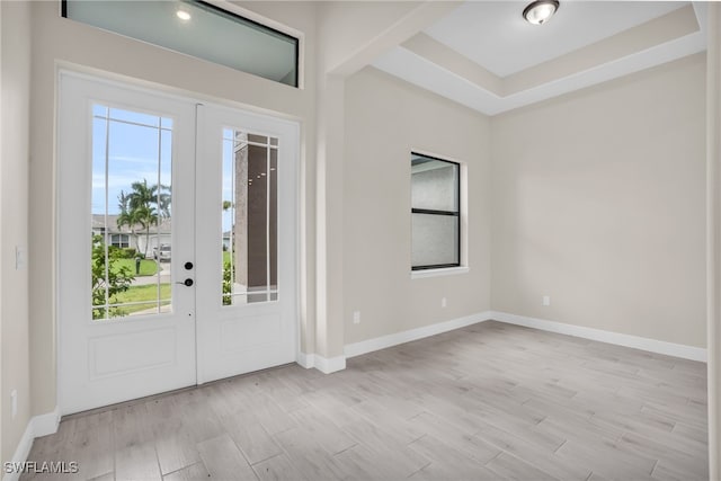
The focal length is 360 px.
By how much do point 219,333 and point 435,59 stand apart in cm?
344

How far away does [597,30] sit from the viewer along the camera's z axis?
362cm

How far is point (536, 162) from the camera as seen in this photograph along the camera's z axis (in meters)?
4.80

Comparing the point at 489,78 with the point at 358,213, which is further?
the point at 489,78

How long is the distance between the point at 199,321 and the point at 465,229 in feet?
11.8

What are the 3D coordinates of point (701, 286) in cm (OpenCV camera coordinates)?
(342, 46, 359)

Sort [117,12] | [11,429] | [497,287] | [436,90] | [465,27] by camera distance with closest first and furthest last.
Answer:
[11,429]
[117,12]
[465,27]
[436,90]
[497,287]

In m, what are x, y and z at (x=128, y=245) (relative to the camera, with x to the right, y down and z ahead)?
(-1.69, 0.03, 2.61)

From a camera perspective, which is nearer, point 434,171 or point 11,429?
point 11,429

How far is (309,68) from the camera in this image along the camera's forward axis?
3.32 metres

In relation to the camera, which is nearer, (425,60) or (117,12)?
(117,12)

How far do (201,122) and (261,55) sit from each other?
2.74ft

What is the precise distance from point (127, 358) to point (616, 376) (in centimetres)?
403

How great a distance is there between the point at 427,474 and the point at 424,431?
413 mm

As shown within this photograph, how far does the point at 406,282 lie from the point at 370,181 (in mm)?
1255

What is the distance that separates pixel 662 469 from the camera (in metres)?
1.92

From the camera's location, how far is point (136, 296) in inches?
104

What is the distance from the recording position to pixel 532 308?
4.86 meters

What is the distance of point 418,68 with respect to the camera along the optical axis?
3842 millimetres

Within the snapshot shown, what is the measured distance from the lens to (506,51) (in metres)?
4.01

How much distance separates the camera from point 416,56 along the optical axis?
361 centimetres

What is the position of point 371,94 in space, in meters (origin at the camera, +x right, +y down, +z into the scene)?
(0.12, -1.59, 3.88)

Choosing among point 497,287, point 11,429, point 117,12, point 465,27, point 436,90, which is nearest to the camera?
point 11,429
